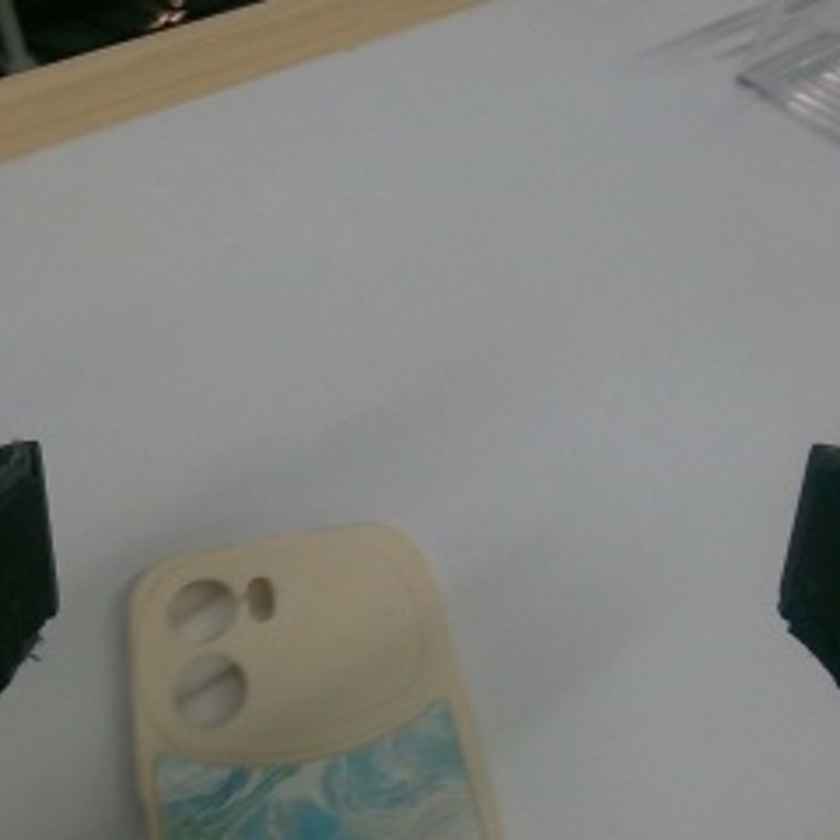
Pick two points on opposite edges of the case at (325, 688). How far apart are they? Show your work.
Physical size ≈ 8.3 cm
Edges: (130, 700), (458, 680)
Size in the image = √((458 - 130)² + (700 - 680)²) = 329 px
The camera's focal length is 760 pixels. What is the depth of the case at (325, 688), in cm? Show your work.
Depth = focal length · physical size / size in the image = 760 · 8.3 / 329 = 19.2 cm
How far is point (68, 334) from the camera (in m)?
0.27
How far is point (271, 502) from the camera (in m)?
0.23
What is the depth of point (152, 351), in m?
0.27
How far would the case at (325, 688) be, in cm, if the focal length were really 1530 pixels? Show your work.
Depth = focal length · physical size / size in the image = 1530 · 8.3 / 329 = 38.6 cm
